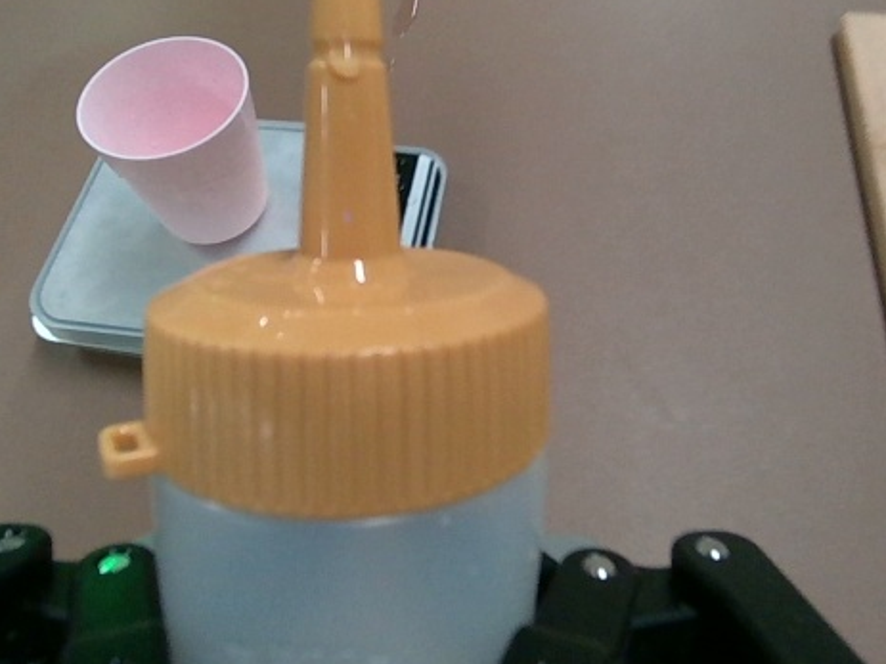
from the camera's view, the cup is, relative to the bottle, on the left.
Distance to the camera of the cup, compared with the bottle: farther.
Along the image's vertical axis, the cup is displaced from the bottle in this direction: up.
